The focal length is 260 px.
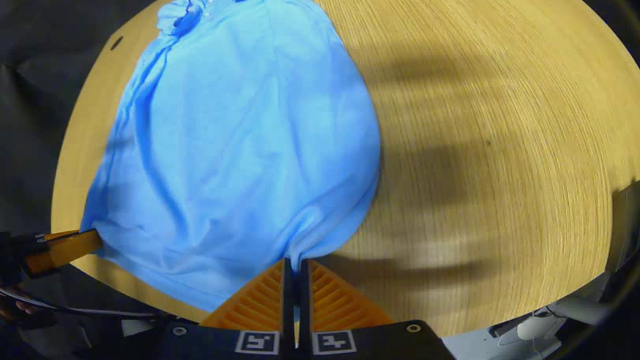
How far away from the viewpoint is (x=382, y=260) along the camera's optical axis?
13.8 centimetres

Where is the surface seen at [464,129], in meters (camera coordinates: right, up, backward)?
(0.092, 0.033, -0.138)

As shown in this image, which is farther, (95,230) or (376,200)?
(95,230)

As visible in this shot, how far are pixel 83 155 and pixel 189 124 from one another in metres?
0.32

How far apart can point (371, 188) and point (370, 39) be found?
0.14 meters

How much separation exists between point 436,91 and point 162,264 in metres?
0.26

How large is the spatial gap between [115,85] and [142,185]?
0.989 feet

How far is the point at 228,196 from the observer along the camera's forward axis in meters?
0.17

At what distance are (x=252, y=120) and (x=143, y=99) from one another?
0.602ft

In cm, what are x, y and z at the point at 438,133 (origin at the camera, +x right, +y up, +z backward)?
(7.4, 3.1, -14.3)

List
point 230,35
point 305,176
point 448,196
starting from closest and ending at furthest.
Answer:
point 448,196, point 305,176, point 230,35

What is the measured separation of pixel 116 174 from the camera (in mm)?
233

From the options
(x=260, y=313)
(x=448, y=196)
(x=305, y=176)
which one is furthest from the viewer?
(x=305, y=176)

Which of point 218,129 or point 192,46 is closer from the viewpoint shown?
point 218,129

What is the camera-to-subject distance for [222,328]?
0.254 feet

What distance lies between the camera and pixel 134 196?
0.693 ft

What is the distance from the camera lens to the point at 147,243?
0.620 feet

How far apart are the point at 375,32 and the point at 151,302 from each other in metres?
0.36

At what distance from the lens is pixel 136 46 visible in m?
0.34

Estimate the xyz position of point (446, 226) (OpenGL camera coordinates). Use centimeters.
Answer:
(7.3, -3.1, -13.1)

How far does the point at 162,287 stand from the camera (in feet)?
0.58

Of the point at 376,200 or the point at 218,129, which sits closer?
the point at 376,200

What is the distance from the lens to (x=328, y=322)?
0.287 ft
